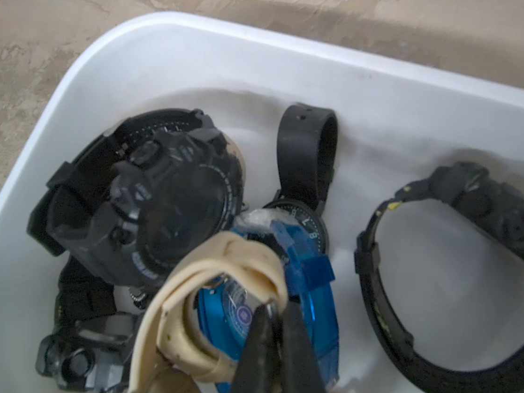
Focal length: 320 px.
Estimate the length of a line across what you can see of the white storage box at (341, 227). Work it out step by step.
Real span ≈ 14.1 cm
Edge pixels: (341, 48), (341, 392)
Span in pixels = 392 - 48 = 344 px
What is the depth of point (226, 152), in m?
0.124
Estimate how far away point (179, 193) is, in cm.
11.0
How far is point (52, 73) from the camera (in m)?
0.249
